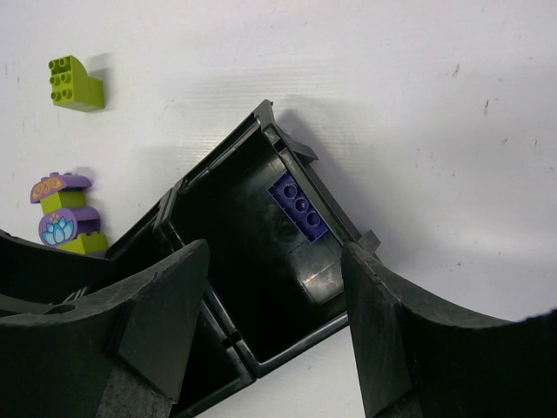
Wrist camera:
Query: Does nudging the purple lego seen at (298, 207) toward the right edge of the picture mean closing in on the loose yellow-green brick seen at (73, 84) sideways?
Result: no
Query: Two claims: the purple lego seen at (298, 207) is to the left of the loose yellow-green brick seen at (73, 84), or the purple lego seen at (298, 207) is to the right of the loose yellow-green brick seen at (73, 84), from the camera's view. Which direction appears in the false claim: left or right?
Result: left
Query: Pulling a blind down over this picture from the top, which disappears first: the purple lego seen at (298, 207) or the loose yellow-green brick seen at (73, 84)?
Result: the loose yellow-green brick
